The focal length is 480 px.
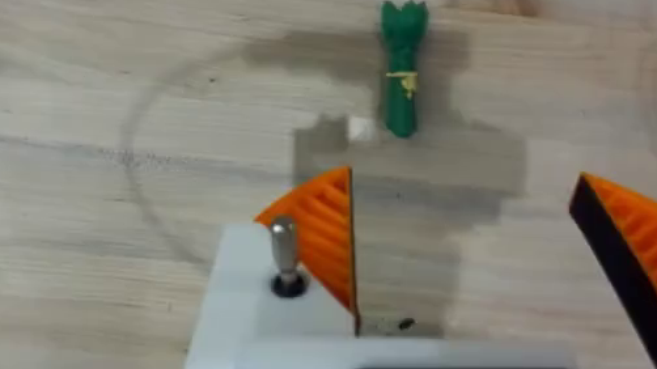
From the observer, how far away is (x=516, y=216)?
0.392m

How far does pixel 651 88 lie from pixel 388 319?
28.7cm

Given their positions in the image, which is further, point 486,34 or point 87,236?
point 87,236

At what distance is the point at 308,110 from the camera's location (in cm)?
38.1

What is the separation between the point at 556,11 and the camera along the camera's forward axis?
358 millimetres

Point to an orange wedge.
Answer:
(322, 238)

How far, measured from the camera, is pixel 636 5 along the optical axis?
0.355m

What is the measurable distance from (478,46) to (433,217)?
0.142 metres

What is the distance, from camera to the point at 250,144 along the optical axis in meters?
0.388

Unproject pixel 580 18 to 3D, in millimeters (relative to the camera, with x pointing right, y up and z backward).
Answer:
(196, 129, -359)

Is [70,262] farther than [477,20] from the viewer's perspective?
Yes

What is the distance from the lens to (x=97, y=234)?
40.9 centimetres

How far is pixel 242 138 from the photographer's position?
0.388 metres

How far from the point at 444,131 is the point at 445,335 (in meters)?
0.180

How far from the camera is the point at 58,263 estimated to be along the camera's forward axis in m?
0.415

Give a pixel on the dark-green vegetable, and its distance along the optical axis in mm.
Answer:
(401, 67), 354 mm

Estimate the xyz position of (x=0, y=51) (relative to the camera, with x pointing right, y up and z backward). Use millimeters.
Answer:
(-256, 104, -382)

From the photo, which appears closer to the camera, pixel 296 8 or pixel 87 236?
pixel 296 8

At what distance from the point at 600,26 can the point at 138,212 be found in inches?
15.73

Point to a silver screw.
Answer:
(283, 251)
